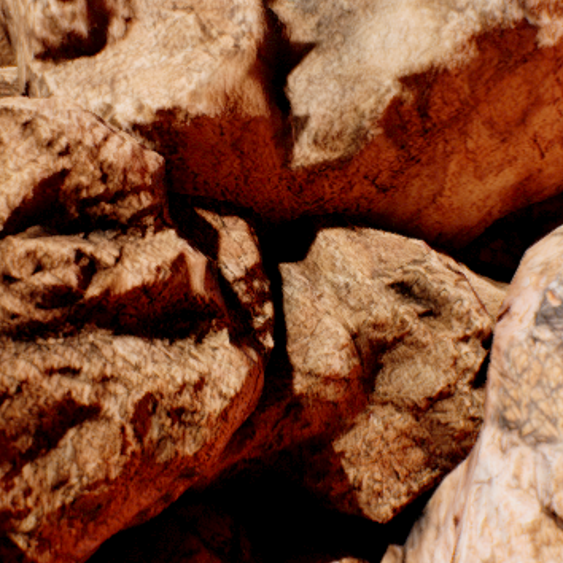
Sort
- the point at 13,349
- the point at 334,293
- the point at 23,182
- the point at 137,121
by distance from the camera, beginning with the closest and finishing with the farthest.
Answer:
the point at 23,182
the point at 13,349
the point at 137,121
the point at 334,293

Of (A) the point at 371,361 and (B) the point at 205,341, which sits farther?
(A) the point at 371,361

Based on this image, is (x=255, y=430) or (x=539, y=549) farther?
(x=255, y=430)

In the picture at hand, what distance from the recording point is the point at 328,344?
9.09 meters

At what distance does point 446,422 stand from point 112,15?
29.9 feet

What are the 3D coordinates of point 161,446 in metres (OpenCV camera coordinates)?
(-1.75, 2.29, 7.60)

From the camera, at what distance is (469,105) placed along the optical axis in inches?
316

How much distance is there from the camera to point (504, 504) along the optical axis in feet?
24.4

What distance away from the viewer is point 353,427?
33.2 feet

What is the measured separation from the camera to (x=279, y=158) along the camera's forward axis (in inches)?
331

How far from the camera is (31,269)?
6.52 m

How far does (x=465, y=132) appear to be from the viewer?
28.0ft

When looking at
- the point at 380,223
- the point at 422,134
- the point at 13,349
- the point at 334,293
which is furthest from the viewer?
the point at 380,223

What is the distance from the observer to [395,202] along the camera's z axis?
9.86 meters

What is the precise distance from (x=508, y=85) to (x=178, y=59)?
201 inches

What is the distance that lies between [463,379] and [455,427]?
988 mm

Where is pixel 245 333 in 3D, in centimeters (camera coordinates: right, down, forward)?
(-61, 78, 849)

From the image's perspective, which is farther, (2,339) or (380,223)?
(380,223)

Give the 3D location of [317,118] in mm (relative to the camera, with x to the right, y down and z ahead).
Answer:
(591, -2782, 8344)

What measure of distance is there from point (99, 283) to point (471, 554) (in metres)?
5.91

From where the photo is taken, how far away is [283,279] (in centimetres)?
947

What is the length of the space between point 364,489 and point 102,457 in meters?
5.44

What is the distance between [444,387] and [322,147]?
4.66 m
